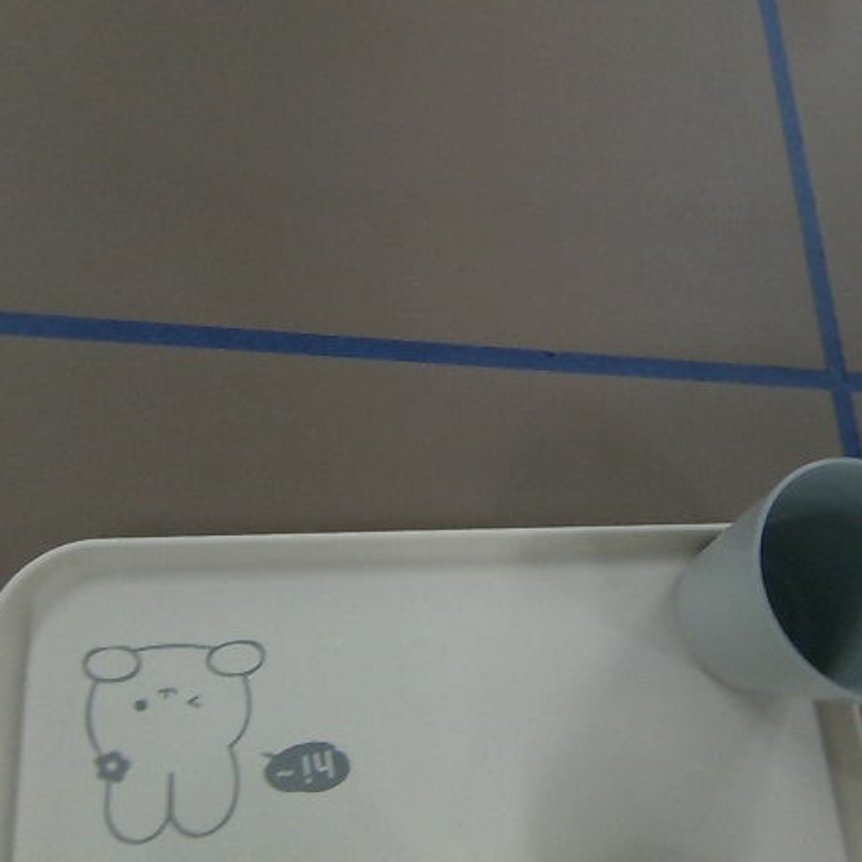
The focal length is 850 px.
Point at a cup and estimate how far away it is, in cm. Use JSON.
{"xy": [839, 591], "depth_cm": 32.0}
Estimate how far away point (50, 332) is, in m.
0.333
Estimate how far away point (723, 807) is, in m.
0.311
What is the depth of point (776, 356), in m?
0.387
